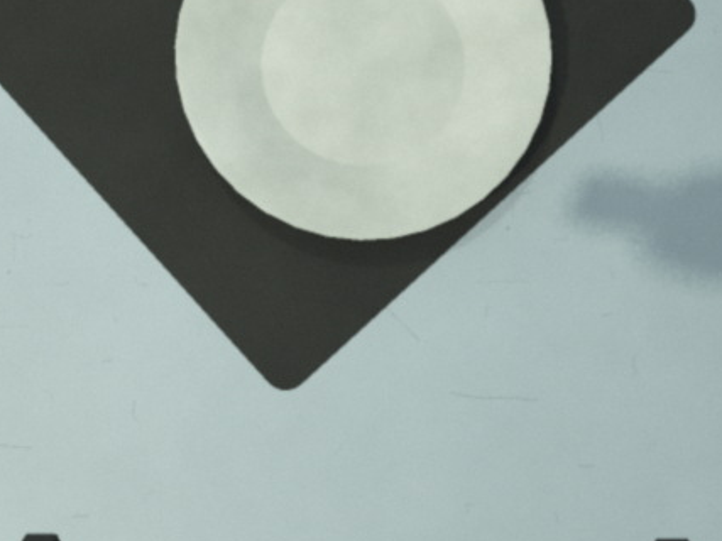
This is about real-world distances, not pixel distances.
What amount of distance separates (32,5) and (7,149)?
81 mm

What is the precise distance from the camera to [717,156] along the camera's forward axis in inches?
14.30

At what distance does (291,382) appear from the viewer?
0.348 meters

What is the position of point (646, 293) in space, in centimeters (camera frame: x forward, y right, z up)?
(35.8, 15.7, -1.3)

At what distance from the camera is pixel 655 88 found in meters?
0.364

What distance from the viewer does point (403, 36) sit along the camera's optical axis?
14.03 inches

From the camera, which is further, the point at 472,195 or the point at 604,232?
the point at 604,232

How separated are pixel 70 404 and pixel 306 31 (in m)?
0.239

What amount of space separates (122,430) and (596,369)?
0.844 ft

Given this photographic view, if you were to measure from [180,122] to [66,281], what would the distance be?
0.106 meters

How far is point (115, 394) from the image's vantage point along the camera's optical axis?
345 mm

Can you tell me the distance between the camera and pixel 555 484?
0.350 metres

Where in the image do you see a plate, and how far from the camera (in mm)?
(364, 88), 354 mm

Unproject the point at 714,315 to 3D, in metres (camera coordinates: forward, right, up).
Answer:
(0.358, 0.194, -0.025)

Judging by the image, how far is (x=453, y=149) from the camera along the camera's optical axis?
34.9cm

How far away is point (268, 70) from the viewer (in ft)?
1.158
